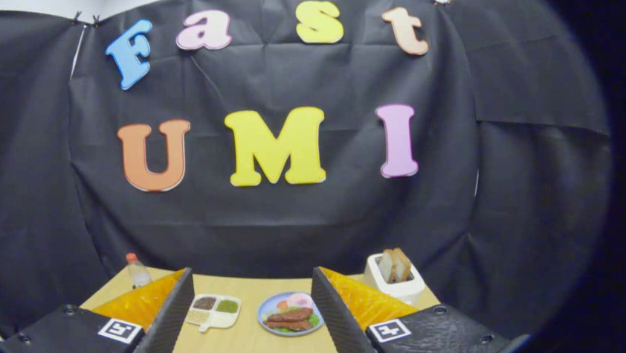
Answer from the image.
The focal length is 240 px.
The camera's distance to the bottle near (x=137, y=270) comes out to 48.9 centimetres.
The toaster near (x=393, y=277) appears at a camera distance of 57.1 centimetres.
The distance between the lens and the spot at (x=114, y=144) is 71.1 centimetres.
